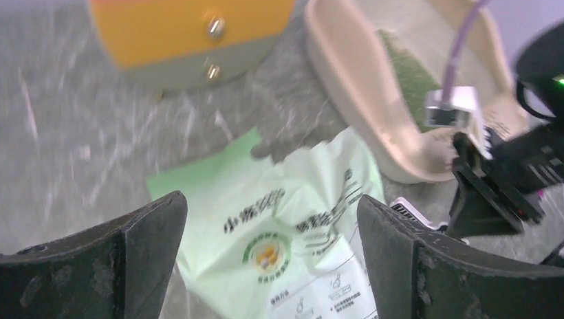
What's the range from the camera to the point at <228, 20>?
~34.8cm
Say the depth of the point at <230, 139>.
~43.3cm
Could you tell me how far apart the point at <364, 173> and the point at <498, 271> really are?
~28.4cm
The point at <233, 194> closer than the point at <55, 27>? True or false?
true
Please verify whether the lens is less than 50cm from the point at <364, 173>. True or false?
true
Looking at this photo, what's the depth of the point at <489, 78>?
~49.0cm
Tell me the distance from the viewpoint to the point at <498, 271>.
~5.2cm
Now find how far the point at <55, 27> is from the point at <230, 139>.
~32.2cm
